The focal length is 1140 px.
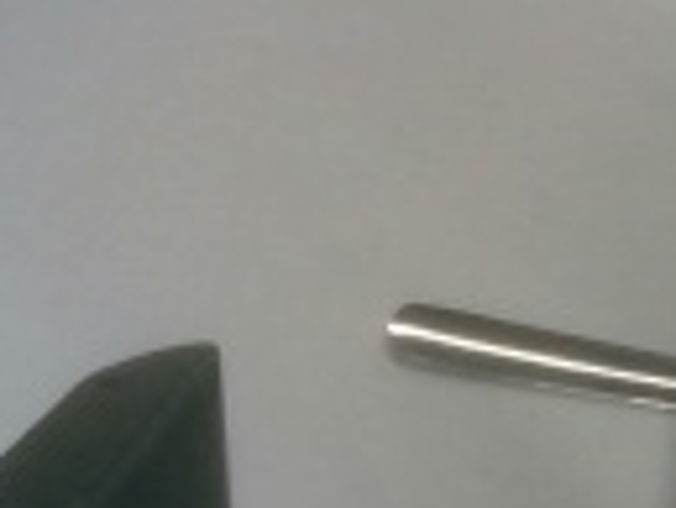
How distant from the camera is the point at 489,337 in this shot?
0.17 meters

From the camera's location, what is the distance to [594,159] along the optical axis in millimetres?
188

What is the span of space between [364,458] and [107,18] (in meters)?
0.11

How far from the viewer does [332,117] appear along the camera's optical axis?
20.6 cm

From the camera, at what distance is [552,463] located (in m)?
0.16

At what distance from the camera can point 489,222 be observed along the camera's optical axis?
18.6cm

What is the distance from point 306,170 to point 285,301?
0.087 feet

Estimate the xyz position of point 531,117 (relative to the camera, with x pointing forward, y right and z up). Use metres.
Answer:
(0.196, 0.034, 0.023)

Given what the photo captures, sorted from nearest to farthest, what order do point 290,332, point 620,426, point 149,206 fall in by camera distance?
point 620,426 < point 290,332 < point 149,206

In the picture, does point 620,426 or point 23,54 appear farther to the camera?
point 23,54

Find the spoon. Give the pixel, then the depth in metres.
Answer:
[657, 363], 0.163 metres

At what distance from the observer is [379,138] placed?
0.659 ft

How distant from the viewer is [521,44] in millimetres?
207

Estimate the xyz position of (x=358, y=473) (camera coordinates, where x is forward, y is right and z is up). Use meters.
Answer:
(0.165, 0.003, -0.032)

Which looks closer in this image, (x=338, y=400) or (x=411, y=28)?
(x=338, y=400)

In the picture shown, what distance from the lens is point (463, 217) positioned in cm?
18.7

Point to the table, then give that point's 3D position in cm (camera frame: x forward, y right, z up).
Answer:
[186, 44], at (22.5, -2.8, 3.9)

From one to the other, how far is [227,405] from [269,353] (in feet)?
0.03

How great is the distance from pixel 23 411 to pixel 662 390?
0.324 ft
